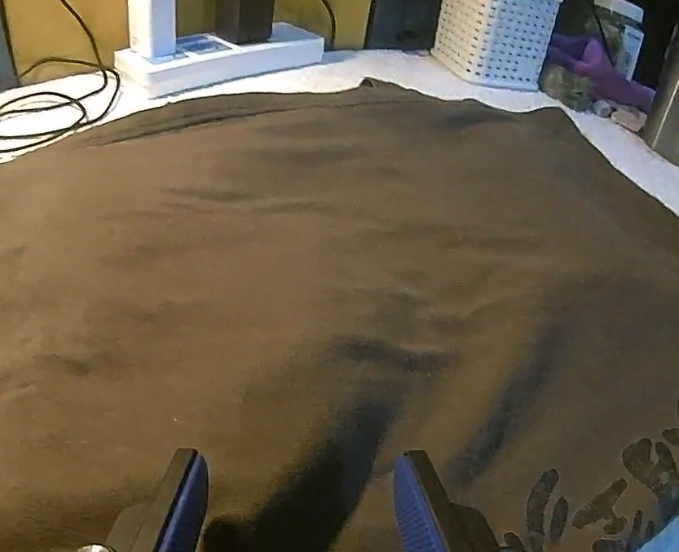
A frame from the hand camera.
What's the distance from my viewpoint to the power strip located at 222,55?
15.3 inches
Which lies at a shorter distance from the camera: the surface at 147,289 or the white basket located at 496,35?
the surface at 147,289
Would you say the surface at 451,130 or the surface at 257,165 is farther from the camera?
the surface at 451,130
How far back from the lens is the surface at 49,1?
13.2 inches
